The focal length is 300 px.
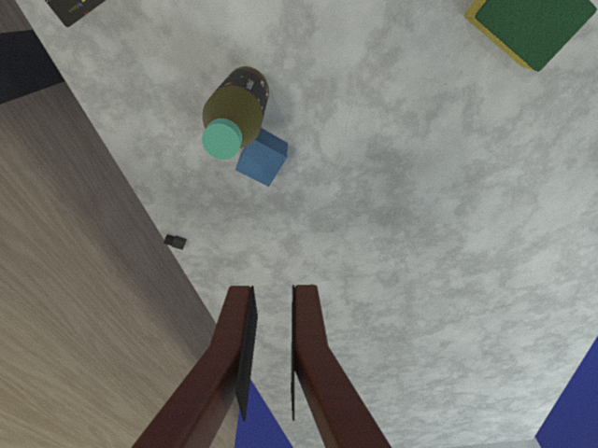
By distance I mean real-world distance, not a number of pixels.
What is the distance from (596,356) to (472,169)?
254.9 cm

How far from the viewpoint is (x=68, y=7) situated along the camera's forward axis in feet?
1.08

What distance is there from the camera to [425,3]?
334 millimetres

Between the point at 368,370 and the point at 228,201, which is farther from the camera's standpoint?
the point at 368,370

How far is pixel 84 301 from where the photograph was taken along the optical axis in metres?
0.69

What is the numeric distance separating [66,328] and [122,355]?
0.607 feet

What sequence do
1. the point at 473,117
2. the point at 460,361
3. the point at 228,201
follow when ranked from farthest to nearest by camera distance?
the point at 460,361 > the point at 228,201 > the point at 473,117

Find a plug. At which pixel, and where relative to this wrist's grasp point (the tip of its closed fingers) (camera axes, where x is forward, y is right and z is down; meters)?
(175, 241), offset (0.393, -0.197, -0.001)

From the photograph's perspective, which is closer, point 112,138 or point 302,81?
point 302,81

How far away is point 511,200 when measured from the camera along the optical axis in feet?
1.60

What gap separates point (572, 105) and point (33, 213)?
929mm

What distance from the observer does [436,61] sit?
0.37 m

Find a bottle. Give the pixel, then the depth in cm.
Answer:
[234,113], 25.8 cm

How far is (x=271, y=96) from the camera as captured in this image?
1.277 feet

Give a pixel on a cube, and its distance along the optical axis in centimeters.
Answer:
(263, 158), 38.6 centimeters

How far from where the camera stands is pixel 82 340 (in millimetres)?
672

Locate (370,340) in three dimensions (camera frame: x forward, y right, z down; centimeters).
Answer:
(71.3, 16.7, 27.2)

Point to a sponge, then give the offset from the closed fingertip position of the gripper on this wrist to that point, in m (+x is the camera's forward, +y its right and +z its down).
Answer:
(530, 26), offset (0.204, 0.253, -0.238)

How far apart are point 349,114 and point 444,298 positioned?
0.44 m

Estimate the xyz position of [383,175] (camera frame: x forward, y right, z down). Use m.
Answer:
(0.459, 0.127, -0.072)

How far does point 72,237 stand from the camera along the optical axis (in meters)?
0.69
